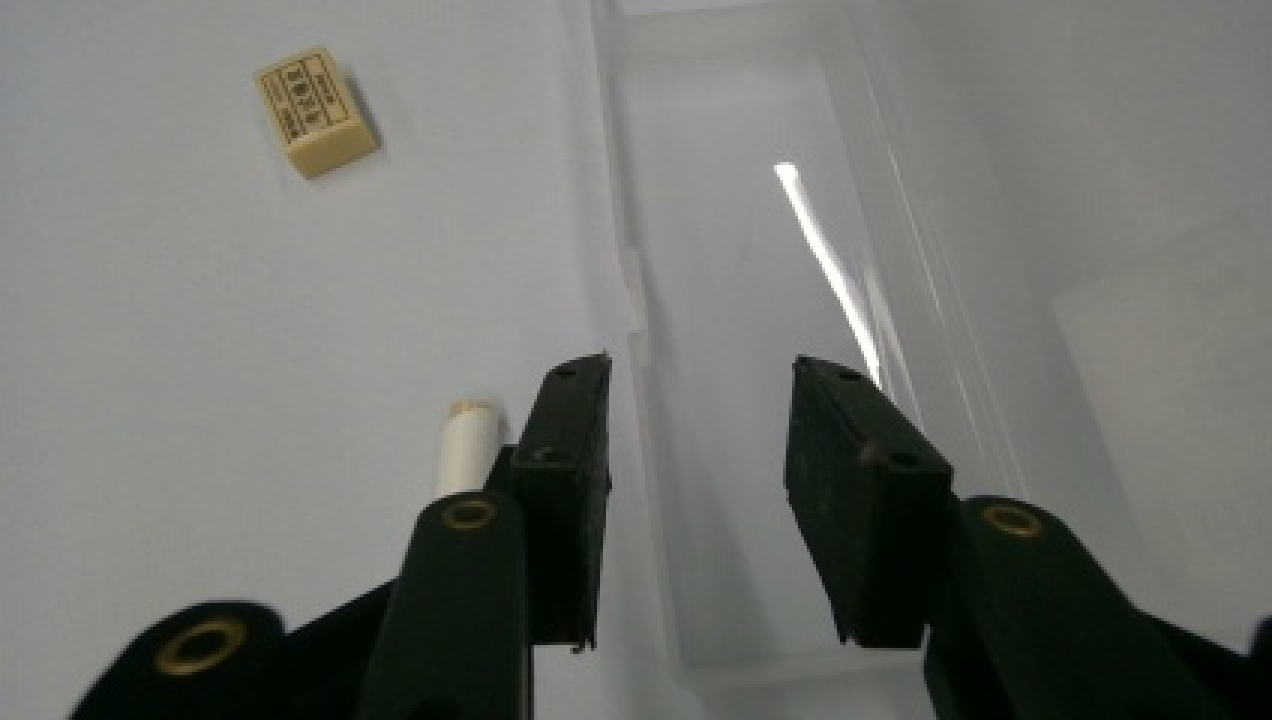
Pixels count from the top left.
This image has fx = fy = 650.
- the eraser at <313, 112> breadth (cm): 2.3
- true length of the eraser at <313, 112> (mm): 35
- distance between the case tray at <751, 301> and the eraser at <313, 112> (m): 0.132
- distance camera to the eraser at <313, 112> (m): 0.181
